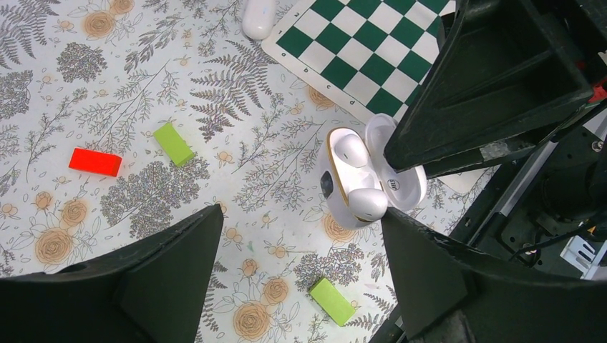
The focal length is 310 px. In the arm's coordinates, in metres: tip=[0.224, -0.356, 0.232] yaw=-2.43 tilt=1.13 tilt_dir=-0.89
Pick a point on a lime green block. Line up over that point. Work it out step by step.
Lime green block: at (325, 294)
Where the gripper would land: (289, 238)
Error right in the image ~ 0.040 m
Error up in the image ~ -0.062 m
Image right, in the arm's axes = (cos(yaw), sin(yaw)) = (cos(-2.43), sin(-2.43)) = (-0.757, -0.653)
Image up, in the arm's axes = (-sin(yaw), cos(yaw)) = (0.653, -0.757)
Move = error right * image right + error up * image up = 0.040 * (-0.757, -0.653) + (-0.062) * (0.653, -0.757) = (-0.071, 0.021) m
New position = tip + move = (0.224, -0.356) + (-0.071, 0.021) = (0.153, -0.335) m
Distance to move = sqrt((-0.071)**2 + 0.021**2) = 0.074 m
Lined up before the move (within 0.02 m)? 0.074 >= 0.02, so no
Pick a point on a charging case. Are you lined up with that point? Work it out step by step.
Charging case: at (344, 178)
Where the gripper would land: (289, 238)
Error right in the image ~ 0.022 m
Error up in the image ~ 0.016 m
Image right, in the arm's axes = (cos(yaw), sin(yaw)) = (cos(-2.43), sin(-2.43)) = (-0.757, -0.653)
Image up, in the arm's axes = (-sin(yaw), cos(yaw)) = (0.653, -0.757)
Move = error right * image right + error up * image up = 0.022 * (-0.757, -0.653) + 0.016 * (0.653, -0.757) = (-0.006, -0.026) m
New position = tip + move = (0.224, -0.356) + (-0.006, -0.026) = (0.218, -0.382) m
Distance to move = sqrt((-0.006)**2 + (-0.026)**2) = 0.027 m
Lined up (within 0.02 m)? 0.027 >= 0.02, so no
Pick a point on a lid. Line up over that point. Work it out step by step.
Lid: at (405, 185)
Where the gripper would land: (289, 238)
Error right in the image ~ 0.051 m
Error up in the image ~ 0.013 m
Image right, in the arm's axes = (cos(yaw), sin(yaw)) = (cos(-2.43), sin(-2.43)) = (-0.757, -0.653)
Image up, in the arm's axes = (-sin(yaw), cos(yaw)) = (0.653, -0.757)
Move = error right * image right + error up * image up = 0.051 * (-0.757, -0.653) + 0.013 * (0.653, -0.757) = (-0.030, -0.043) m
New position = tip + move = (0.224, -0.356) + (-0.030, -0.043) = (0.194, -0.399) m
Distance to move = sqrt((-0.030)**2 + (-0.043)**2) = 0.052 m
Lined up before the move (within 0.02 m)? 0.052 >= 0.02, so no
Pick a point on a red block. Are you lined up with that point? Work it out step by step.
Red block: at (91, 161)
Where the gripper would land: (289, 238)
Error right in the image ~ -0.232 m
Error up in the image ~ 0.085 m
Image right, in the arm's axes = (cos(yaw), sin(yaw)) = (cos(-2.43), sin(-2.43)) = (-0.757, -0.653)
Image up, in the arm's axes = (-sin(yaw), cos(yaw)) = (0.653, -0.757)
Move = error right * image right + error up * image up = -0.232 * (-0.757, -0.653) + 0.085 * (0.653, -0.757) = (0.231, 0.087) m
New position = tip + move = (0.224, -0.356) + (0.231, 0.087) = (0.455, -0.269) m
Distance to move = sqrt(0.231**2 + 0.087**2) = 0.247 m
Lined up (within 0.02 m)? 0.247 >= 0.02, so no
